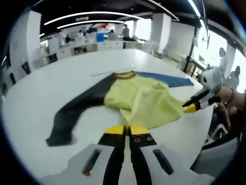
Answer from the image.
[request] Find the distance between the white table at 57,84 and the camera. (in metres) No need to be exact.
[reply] 0.3
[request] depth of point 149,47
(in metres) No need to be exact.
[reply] 2.3
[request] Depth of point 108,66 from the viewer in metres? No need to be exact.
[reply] 0.5
